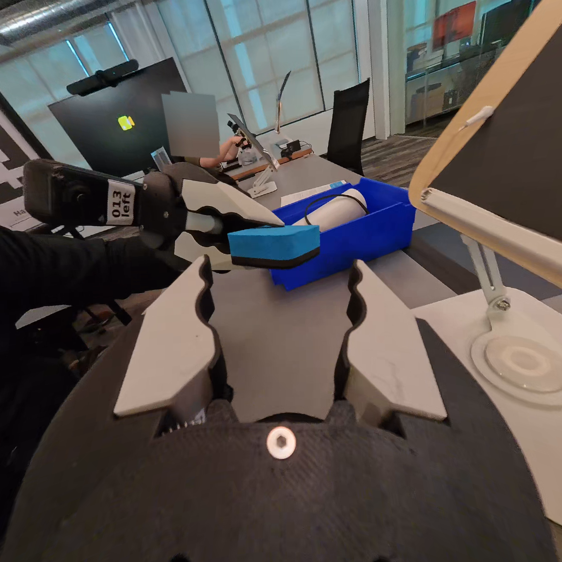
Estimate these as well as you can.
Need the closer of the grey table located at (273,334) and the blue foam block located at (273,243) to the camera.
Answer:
the blue foam block
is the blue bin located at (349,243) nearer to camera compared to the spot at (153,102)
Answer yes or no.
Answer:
yes
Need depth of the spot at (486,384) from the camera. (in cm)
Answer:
about 24 cm
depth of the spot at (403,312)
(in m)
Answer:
about 0.09 m
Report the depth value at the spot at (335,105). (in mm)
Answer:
about 1590 mm
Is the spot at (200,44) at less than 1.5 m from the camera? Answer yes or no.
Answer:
no
